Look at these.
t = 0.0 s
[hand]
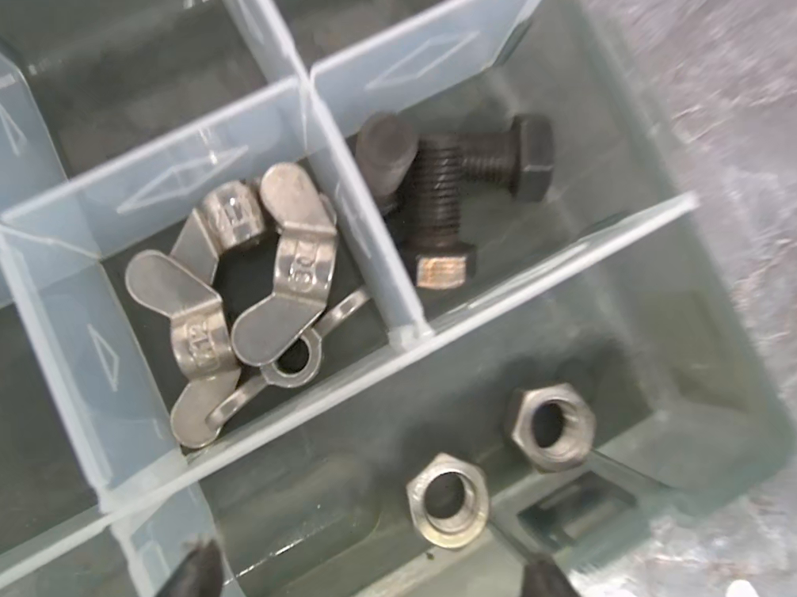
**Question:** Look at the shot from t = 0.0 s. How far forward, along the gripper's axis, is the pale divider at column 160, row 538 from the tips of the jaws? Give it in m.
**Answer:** 0.021 m

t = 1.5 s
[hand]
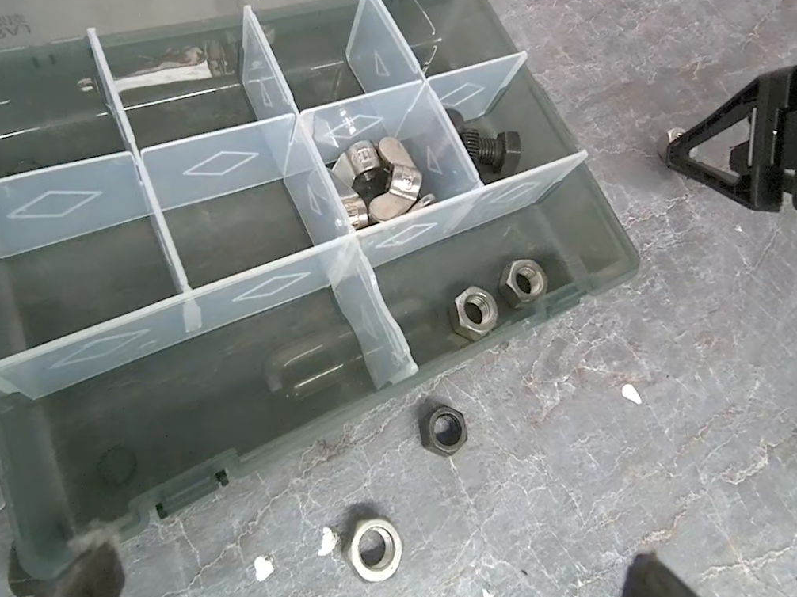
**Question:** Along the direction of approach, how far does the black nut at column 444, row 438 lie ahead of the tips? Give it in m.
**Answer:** 0.143 m

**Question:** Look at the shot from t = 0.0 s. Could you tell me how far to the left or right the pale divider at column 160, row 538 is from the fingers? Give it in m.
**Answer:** left by 0.046 m

